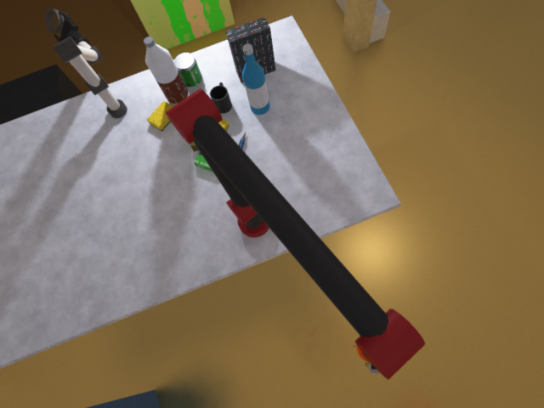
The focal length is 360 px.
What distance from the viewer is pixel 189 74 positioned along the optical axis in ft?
4.638

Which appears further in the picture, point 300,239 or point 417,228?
point 417,228

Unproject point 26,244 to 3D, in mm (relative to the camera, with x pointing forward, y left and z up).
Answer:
(1297, 876, -144)

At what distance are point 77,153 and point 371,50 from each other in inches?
81.67

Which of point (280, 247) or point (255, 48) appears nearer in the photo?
point (280, 247)

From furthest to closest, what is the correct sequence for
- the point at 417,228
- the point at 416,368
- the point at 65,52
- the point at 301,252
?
the point at 417,228 > the point at 416,368 > the point at 65,52 > the point at 301,252

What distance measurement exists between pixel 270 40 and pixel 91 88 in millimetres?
668

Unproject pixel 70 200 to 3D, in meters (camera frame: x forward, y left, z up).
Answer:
(1.346, 0.749, 0.014)

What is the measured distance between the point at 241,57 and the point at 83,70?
542 mm

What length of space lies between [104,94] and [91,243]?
0.551 metres

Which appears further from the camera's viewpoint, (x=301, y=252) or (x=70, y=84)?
(x=70, y=84)

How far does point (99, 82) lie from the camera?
4.275 ft

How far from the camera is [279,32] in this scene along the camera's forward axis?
1545mm

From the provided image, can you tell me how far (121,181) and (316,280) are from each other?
953 mm

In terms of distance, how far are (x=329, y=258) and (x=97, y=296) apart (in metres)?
0.882

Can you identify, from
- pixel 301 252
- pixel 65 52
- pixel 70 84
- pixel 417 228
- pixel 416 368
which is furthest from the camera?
pixel 70 84

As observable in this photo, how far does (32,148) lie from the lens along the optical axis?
1.452 metres

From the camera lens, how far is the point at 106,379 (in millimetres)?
1950

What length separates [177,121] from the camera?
756 millimetres

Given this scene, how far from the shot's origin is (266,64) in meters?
1.422

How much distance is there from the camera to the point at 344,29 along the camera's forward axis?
2585 millimetres

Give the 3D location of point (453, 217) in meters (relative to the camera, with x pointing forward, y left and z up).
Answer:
(2.083, -1.041, -0.076)

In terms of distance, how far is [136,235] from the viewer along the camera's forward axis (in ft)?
4.153
